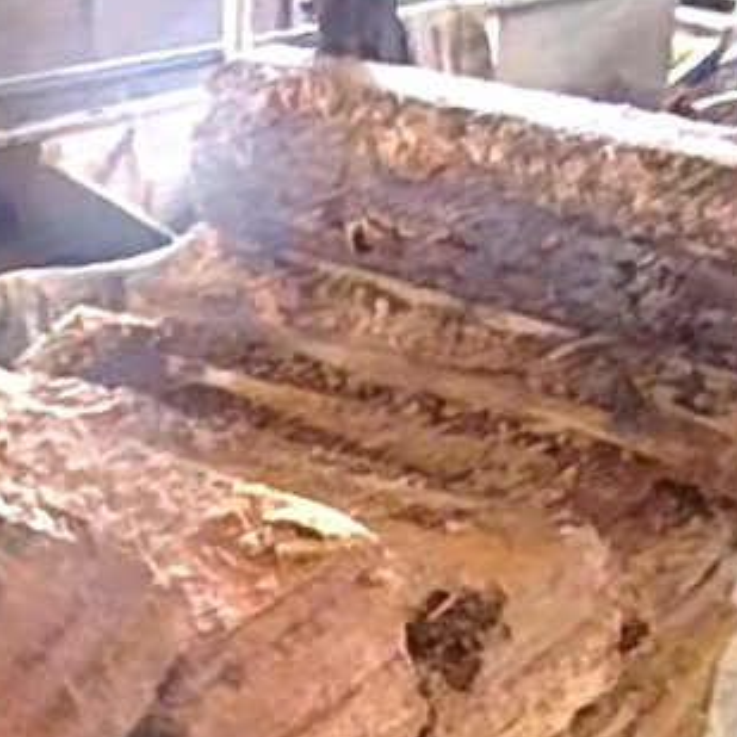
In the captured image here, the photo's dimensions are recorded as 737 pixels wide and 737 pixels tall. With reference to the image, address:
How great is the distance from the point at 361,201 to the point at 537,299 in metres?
0.15

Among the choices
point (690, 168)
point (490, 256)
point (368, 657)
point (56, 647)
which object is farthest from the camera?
point (490, 256)

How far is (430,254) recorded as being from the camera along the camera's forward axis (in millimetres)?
1055

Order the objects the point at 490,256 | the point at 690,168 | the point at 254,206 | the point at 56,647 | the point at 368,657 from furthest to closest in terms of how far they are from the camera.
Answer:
the point at 254,206 > the point at 490,256 > the point at 690,168 > the point at 368,657 > the point at 56,647

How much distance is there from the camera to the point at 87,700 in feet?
1.72

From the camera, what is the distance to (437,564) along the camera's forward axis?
0.79m

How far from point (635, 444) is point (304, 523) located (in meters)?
0.41

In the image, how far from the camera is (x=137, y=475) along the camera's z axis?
0.70 m

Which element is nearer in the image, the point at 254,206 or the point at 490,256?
the point at 490,256

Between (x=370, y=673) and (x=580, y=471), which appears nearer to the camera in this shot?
(x=370, y=673)

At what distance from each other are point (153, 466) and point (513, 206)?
15.05 inches

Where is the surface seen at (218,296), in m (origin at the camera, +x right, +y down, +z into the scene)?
(-0.118, -0.056, 1.181)

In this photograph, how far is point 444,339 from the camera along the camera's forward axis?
1.08 metres

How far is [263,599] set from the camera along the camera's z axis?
1.973 ft

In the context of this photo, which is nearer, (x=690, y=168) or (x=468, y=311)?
(x=690, y=168)

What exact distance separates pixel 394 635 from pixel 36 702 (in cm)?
22.3

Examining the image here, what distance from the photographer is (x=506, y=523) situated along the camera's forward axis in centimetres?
81.7

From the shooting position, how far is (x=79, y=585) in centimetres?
51.6

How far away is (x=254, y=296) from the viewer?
1183 mm

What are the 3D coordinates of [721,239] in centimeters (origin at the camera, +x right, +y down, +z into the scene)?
(21.2, -7.7, 91.2)

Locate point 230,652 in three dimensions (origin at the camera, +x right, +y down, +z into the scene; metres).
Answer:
(-0.054, 0.112, 0.584)

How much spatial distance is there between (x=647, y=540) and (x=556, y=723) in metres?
0.17

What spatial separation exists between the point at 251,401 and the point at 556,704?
35.1cm
